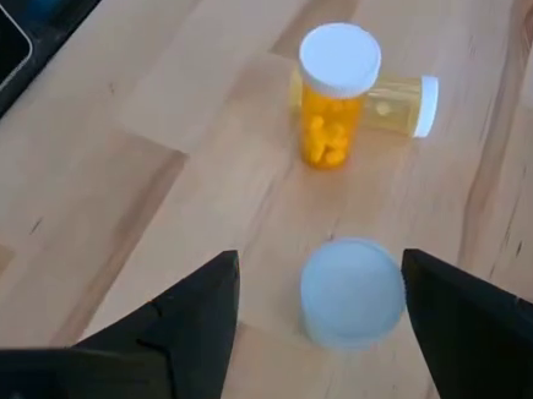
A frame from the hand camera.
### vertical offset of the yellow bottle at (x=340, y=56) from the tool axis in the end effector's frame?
2.1 inches up.

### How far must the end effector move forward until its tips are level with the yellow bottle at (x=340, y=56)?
1.5 inches.

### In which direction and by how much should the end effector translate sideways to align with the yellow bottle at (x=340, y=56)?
0.2 inches right.

